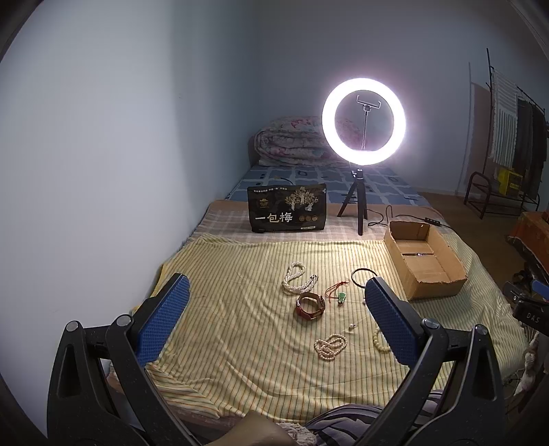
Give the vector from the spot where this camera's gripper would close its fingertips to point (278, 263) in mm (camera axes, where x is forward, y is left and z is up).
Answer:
(398, -10, -83)

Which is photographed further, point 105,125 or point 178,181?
point 178,181

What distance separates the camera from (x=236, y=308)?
402mm

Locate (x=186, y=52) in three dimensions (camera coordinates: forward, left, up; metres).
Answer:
(0.482, 0.283, 0.526)

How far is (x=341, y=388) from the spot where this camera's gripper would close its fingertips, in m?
0.286

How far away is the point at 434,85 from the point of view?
129.7cm

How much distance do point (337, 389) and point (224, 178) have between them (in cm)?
91.0

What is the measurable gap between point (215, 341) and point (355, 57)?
2.081 m

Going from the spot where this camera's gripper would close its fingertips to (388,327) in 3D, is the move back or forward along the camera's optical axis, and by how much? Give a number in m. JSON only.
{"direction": "back", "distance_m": 0.054}

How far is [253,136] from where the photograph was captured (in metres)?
1.432

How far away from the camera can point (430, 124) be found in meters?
1.507

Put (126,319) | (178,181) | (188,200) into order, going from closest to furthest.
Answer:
(126,319) < (178,181) < (188,200)

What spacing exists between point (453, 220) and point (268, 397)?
188.9cm

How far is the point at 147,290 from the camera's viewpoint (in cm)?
42.6

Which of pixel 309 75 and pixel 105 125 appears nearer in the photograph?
pixel 105 125

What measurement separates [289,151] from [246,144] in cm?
28.2

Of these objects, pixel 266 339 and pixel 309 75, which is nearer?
pixel 266 339

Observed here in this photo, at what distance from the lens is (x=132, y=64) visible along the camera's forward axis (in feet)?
0.955

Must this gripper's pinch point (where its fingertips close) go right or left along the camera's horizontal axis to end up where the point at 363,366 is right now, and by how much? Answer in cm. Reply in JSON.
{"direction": "right", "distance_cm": 15.2}

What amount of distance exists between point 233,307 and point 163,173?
0.380 meters

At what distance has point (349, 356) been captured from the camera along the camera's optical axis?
0.297 metres

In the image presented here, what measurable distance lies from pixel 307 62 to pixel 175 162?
157.0 centimetres

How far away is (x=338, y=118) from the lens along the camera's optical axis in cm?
53.1

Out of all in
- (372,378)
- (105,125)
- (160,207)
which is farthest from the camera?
(160,207)

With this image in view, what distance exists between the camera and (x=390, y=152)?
55.4cm

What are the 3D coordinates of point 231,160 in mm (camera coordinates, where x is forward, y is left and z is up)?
(1041, 221, 289)

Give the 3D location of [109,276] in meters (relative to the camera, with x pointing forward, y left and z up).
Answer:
(0.310, 0.326, -0.118)
